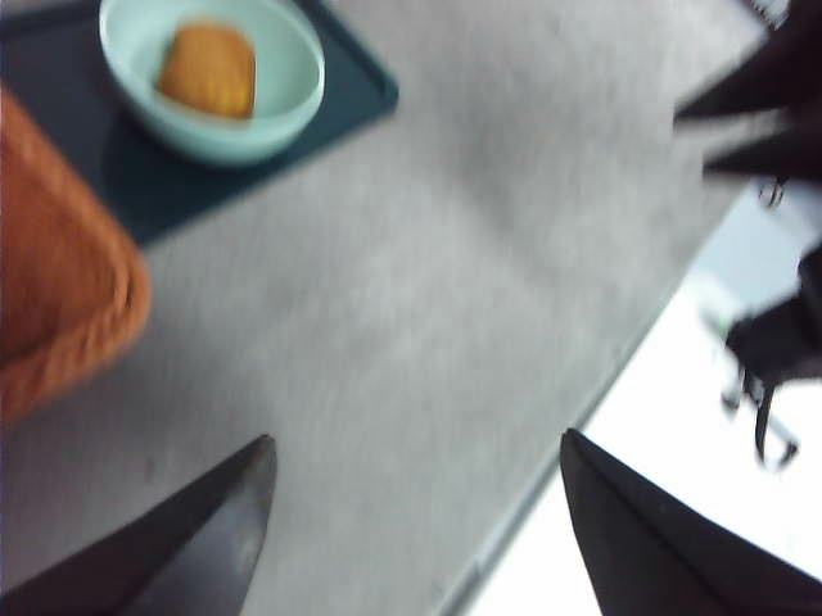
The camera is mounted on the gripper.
Question: To tap the brownish-orange fruit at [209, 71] on the edge farthest from the gripper, which edge should the gripper aim for, left or right as seen by the camera?
(A) left
(B) right
Answer: A

Question: Relative to the brownish-orange fruit, does the gripper go toward or away from it when sliding slightly right in the camera's view?
(A) away from
(B) toward
Answer: A

